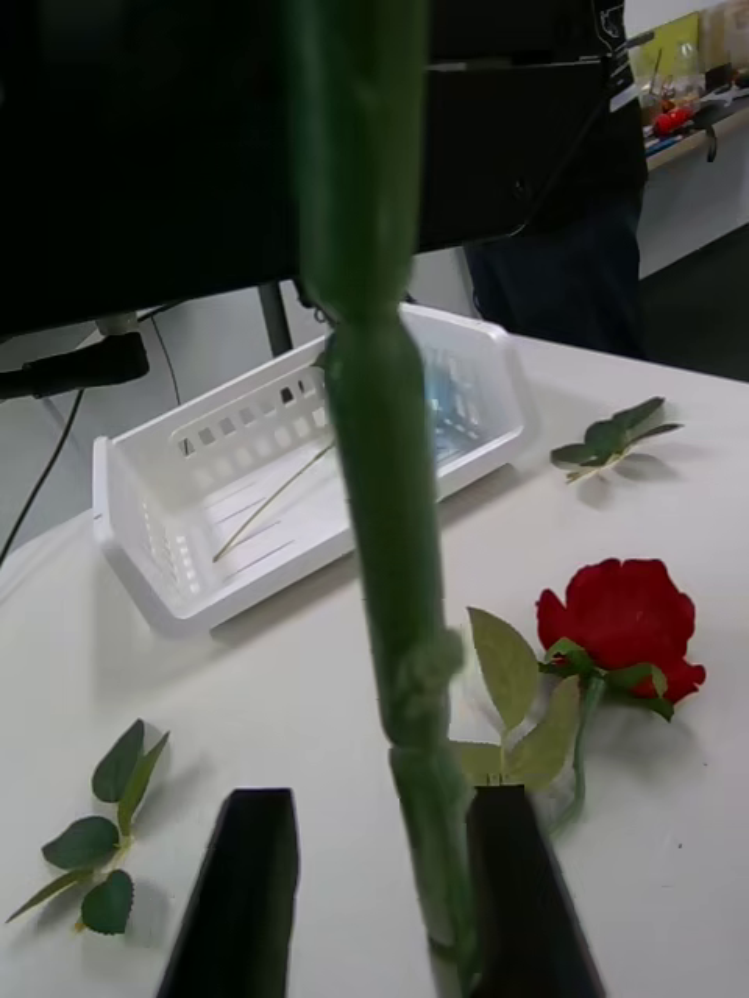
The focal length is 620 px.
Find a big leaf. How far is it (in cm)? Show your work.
Location: (511, 671)
Endpoints: (492, 615), (525, 714)
Span in pixels = √((525 - 492)² + (714 - 615)²) = 104 px
True span ≈ 5.5 cm
Depth = focal length × true span / span in pixels = 620 × 5.5 / 104 = 32.8 cm
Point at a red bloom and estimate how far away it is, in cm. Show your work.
Location: (617, 615)
Endpoints: (608, 670), (656, 560)
Span in pixels = √((656 - 608)² + (670 - 560)²) = 120 px
True span ≈ 6.3 cm
Depth = focal length × true span / span in pixels = 620 × 6.3 / 120 = 32.5 cm
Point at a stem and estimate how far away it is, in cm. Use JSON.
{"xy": [593, 691], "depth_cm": 31.3}
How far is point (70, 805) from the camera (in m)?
0.406
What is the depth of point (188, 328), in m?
2.051
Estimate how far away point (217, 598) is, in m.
0.472
